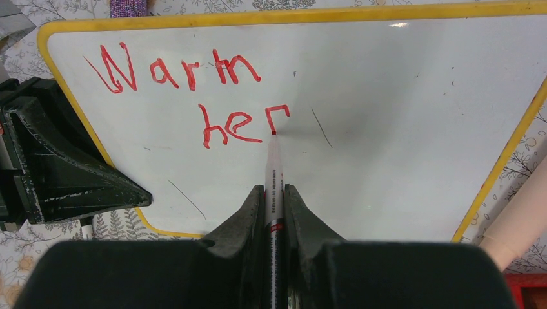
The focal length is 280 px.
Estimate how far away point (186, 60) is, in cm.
16.6
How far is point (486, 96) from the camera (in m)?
0.152
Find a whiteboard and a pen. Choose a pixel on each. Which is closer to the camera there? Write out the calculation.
Whiteboard: at (405, 93), depth ≈ 15.8 cm
Pen: at (274, 294), depth ≈ 8.5 cm
Compare the depths: 8.5 < 15.8
Answer: pen
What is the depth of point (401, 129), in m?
0.173
